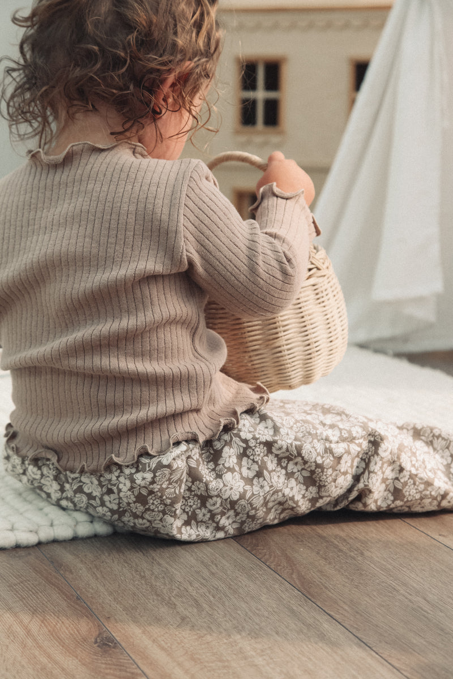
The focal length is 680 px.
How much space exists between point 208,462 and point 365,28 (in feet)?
20.7

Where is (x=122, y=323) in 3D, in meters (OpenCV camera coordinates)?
(-0.11, -0.02, 0.74)

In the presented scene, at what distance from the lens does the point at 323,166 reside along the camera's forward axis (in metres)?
6.47

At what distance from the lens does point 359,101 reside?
2.11 meters

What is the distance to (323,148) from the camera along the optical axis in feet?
21.4

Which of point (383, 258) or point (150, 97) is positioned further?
point (383, 258)

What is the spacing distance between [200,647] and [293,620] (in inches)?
4.0

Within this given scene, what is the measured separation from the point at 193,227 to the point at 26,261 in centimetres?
20

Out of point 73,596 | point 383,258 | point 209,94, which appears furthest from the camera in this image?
point 383,258

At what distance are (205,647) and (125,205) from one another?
0.45m

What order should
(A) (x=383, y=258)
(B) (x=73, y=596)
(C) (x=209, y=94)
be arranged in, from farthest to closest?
(A) (x=383, y=258) → (C) (x=209, y=94) → (B) (x=73, y=596)

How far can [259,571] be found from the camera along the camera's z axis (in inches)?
30.4

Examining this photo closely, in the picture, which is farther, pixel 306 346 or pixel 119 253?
pixel 306 346

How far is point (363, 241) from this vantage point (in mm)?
2172

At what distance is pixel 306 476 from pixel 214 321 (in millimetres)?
239

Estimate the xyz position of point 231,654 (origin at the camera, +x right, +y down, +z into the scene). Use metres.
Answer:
(0.00, 0.29, 0.63)

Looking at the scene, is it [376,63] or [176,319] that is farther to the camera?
[376,63]

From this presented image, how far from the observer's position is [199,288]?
2.61 feet

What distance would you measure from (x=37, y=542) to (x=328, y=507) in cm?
38

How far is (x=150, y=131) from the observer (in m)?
0.81

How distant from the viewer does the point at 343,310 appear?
39.8 inches

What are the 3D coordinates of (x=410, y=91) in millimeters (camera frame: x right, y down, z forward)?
(537, -724, 1974)

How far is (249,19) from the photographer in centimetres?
628
